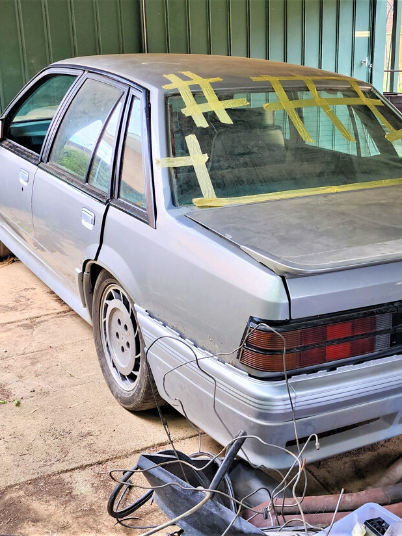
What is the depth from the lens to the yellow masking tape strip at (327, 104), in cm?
360.4
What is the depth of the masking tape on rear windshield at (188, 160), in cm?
304.7
